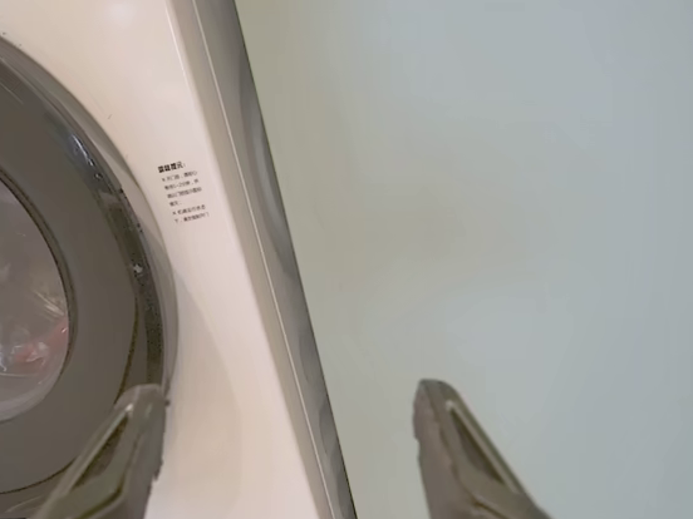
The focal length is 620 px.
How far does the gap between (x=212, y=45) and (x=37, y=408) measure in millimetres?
360

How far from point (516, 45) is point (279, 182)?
0.638ft

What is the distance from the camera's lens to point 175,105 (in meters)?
0.454

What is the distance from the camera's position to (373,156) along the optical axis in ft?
1.555

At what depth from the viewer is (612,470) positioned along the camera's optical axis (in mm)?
575

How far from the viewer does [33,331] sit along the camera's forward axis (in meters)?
0.537

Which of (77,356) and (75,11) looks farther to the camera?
(77,356)

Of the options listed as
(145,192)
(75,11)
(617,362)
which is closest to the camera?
(75,11)

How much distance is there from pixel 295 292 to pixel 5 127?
0.865 feet

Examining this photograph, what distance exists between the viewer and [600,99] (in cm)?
46.0

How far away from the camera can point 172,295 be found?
1.666 feet

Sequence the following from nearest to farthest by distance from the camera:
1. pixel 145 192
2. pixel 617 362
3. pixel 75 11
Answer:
pixel 75 11, pixel 145 192, pixel 617 362

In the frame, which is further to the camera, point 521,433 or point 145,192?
point 521,433

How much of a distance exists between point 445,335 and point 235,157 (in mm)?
229

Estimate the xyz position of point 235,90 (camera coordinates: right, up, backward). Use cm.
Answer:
(-8.4, 12.6, -46.3)

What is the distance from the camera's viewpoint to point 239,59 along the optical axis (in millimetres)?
459

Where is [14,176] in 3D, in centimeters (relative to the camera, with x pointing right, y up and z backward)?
(-25.7, 6.5, -45.4)

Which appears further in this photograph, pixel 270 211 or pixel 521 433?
pixel 521 433

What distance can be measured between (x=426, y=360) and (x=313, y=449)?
0.501ft

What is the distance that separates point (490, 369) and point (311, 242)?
191 millimetres

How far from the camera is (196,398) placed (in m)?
0.552

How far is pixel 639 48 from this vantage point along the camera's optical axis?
44.8 cm

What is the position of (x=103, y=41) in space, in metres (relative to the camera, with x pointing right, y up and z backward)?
(-0.177, 0.158, -0.438)
